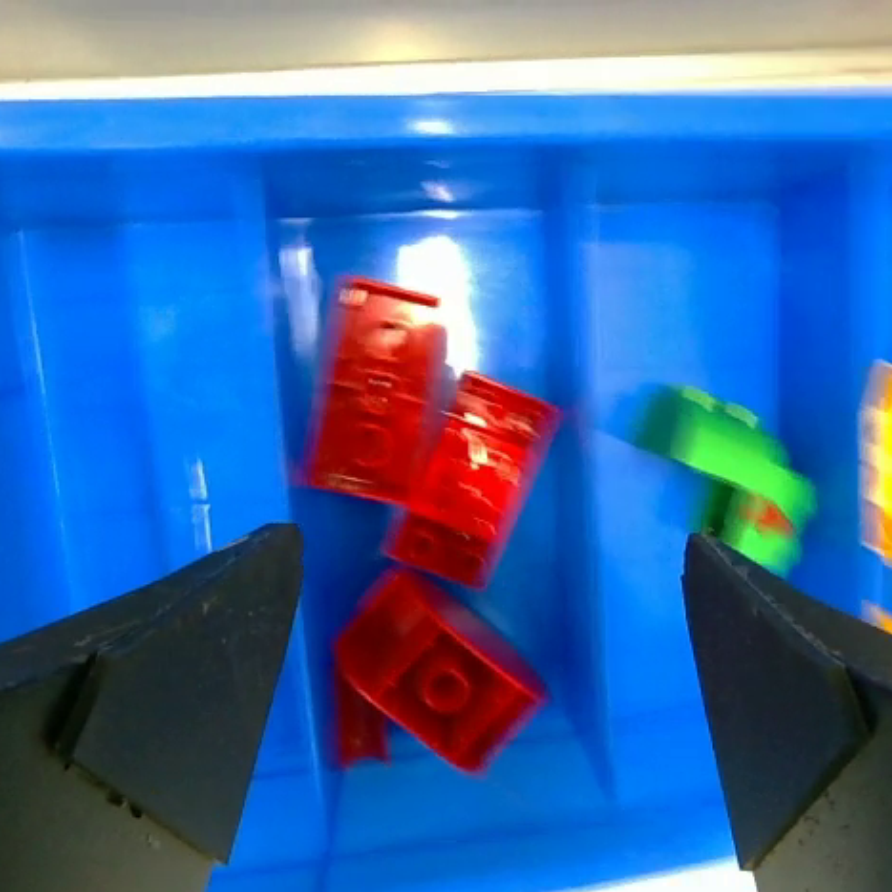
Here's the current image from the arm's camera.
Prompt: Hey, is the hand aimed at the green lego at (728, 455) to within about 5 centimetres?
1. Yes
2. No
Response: 2

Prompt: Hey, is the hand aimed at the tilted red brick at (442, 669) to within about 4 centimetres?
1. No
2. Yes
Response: 1

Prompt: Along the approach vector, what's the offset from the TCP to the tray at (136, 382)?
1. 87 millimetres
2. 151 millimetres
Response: 1

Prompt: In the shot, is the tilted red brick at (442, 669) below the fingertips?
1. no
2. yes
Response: 2

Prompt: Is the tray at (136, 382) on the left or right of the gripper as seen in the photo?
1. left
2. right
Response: 1

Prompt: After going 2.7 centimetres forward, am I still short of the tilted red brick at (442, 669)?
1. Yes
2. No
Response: 2

